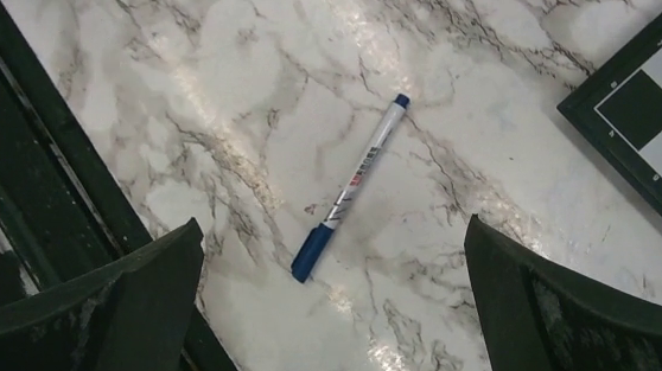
How far is the marker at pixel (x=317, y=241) from the end effector fingertips (centimetres)?
=> 16.3 cm
